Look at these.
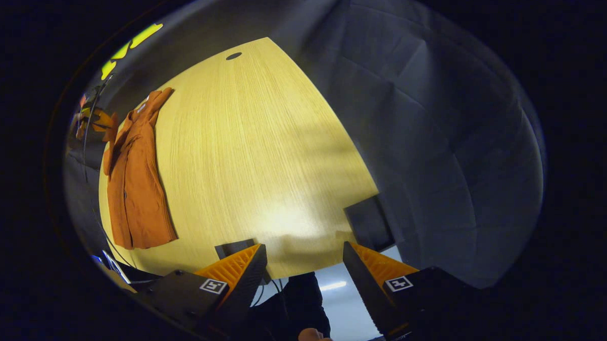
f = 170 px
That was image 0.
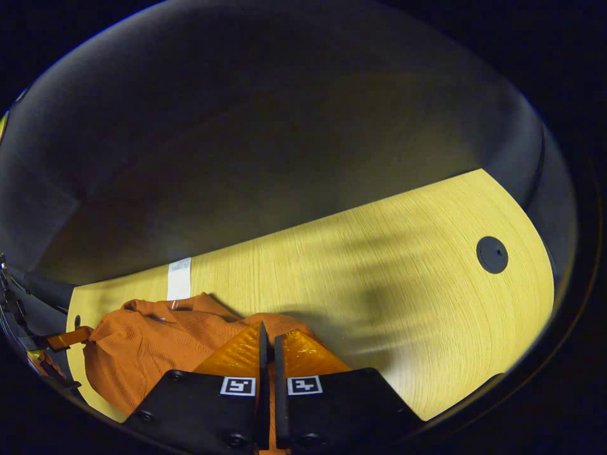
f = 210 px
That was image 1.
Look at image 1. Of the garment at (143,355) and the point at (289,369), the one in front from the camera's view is the point at (289,369).
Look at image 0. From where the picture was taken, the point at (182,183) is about nine inches away.
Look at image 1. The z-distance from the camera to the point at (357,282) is eight inches.
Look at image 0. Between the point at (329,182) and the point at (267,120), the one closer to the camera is the point at (329,182).
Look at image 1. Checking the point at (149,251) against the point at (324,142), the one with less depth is the point at (324,142).
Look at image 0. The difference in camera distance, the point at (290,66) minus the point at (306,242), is four inches.
